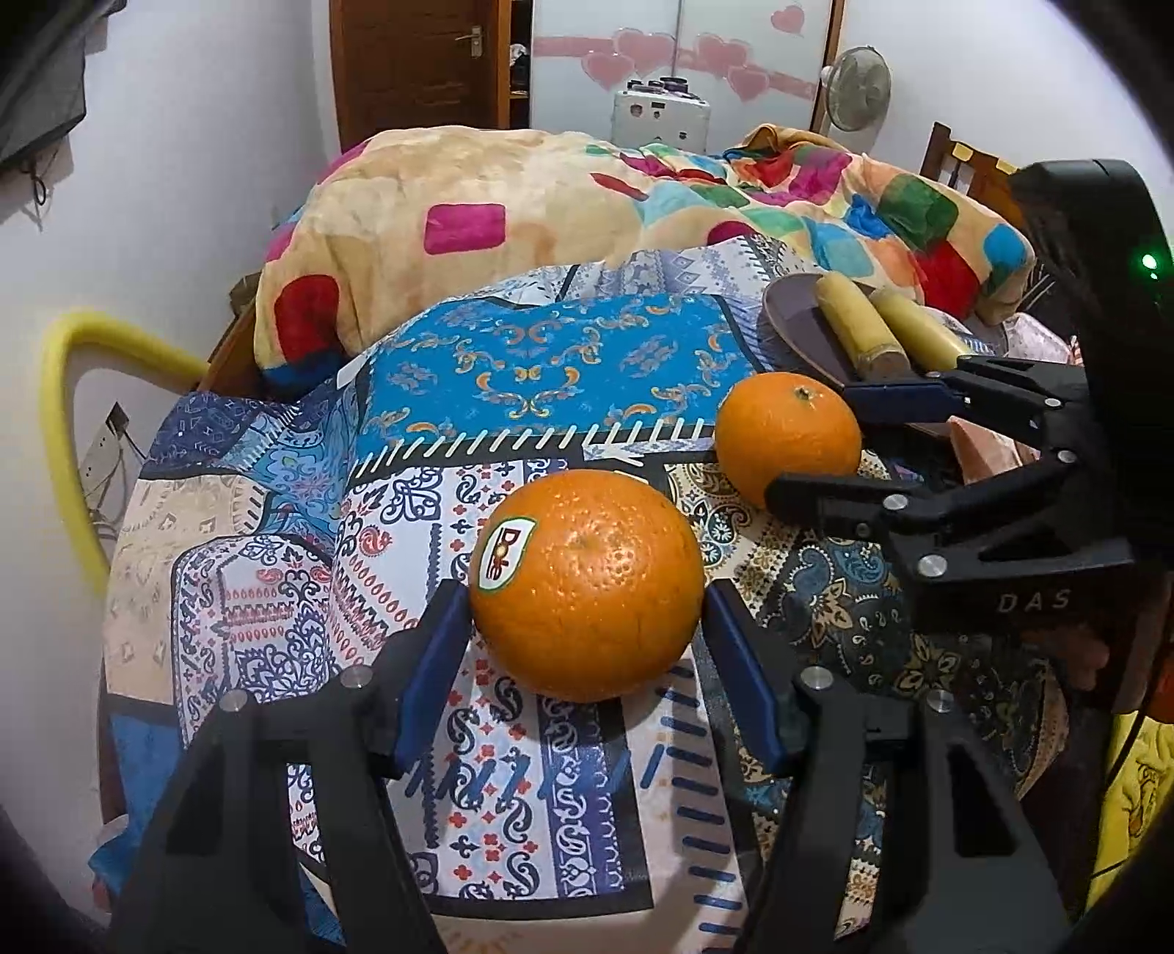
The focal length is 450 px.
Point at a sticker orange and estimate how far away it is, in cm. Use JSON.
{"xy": [585, 584], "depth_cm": 9.3}
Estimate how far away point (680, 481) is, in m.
0.19
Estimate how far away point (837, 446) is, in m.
0.15
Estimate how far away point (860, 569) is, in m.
0.16
